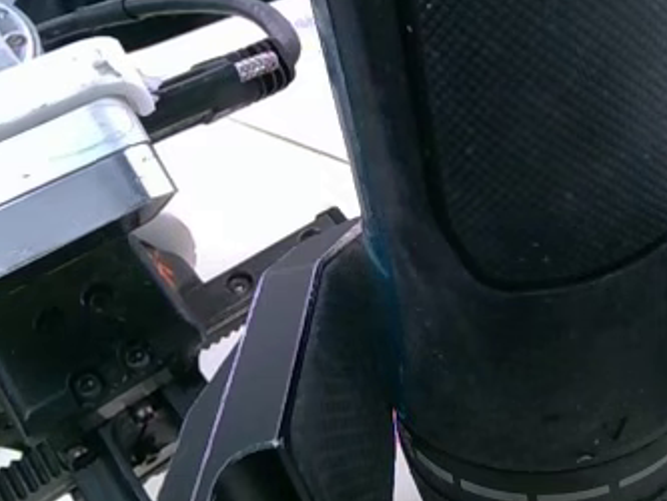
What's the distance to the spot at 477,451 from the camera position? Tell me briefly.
Approximately 8.1 centimetres.
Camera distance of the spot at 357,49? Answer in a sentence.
The spot at 357,49 sits about 6.3 centimetres away.
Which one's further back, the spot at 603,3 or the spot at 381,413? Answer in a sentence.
The spot at 381,413 is more distant.
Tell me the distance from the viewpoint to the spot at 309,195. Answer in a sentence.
Its depth is about 35.7 centimetres.
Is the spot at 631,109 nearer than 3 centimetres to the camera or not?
No
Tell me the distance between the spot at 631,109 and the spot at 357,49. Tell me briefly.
Best guess: 2.3 centimetres.
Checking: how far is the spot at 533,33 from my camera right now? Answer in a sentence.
It's 5.8 centimetres away.
